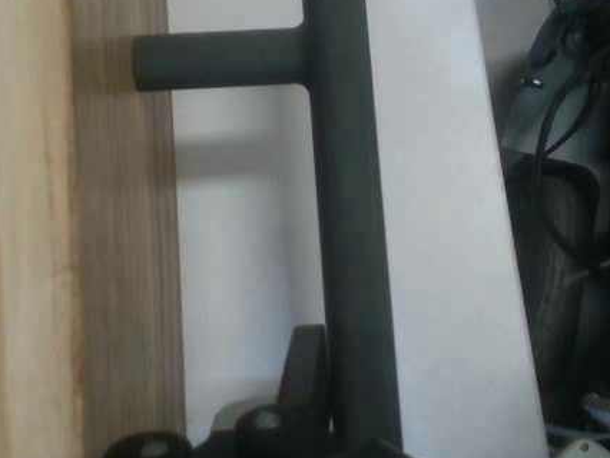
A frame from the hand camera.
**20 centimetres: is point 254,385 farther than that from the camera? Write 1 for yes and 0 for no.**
1

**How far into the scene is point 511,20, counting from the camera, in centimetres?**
Roughly 71.7 centimetres from the viewpoint.

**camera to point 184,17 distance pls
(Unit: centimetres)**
It's roughly 27.9 centimetres from the lens.

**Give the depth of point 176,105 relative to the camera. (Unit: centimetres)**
It's about 27.5 centimetres away.

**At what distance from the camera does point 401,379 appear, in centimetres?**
It's roughly 26.0 centimetres from the lens.

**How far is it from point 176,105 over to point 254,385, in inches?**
3.6 inches or so.

